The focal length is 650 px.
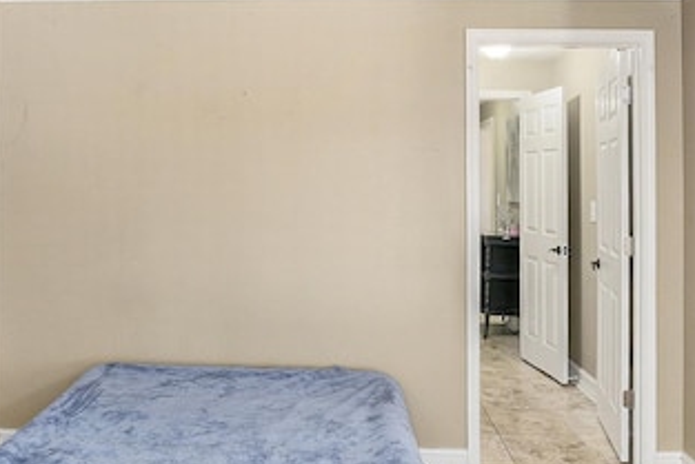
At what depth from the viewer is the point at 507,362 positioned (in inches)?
209

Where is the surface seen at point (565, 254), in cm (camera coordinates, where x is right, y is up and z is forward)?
(153, -14, 456)

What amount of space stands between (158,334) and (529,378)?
278 centimetres

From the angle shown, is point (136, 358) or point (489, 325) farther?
point (489, 325)

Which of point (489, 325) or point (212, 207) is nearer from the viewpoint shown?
point (212, 207)

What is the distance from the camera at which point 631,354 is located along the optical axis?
3332 mm

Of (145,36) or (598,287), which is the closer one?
(145,36)

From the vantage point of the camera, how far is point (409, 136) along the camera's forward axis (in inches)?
129

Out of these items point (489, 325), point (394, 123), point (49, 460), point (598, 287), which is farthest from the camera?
point (489, 325)

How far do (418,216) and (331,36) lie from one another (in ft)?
3.32

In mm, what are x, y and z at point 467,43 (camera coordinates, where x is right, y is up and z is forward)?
(608, 960, 3210)

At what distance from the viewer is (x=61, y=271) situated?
3.41m

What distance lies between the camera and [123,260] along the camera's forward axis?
340cm

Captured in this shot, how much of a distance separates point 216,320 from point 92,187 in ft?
3.06

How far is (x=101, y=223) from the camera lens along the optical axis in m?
3.39

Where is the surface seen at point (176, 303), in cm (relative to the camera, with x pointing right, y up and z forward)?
(-86, -35, 340)

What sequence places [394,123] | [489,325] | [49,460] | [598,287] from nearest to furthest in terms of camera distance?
1. [49,460]
2. [394,123]
3. [598,287]
4. [489,325]

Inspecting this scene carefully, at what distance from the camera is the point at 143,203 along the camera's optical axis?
11.1ft

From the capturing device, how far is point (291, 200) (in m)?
3.33

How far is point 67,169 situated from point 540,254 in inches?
133

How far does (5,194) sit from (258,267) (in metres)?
1.35

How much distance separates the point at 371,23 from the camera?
322 cm

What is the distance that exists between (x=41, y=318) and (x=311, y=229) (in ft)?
4.76
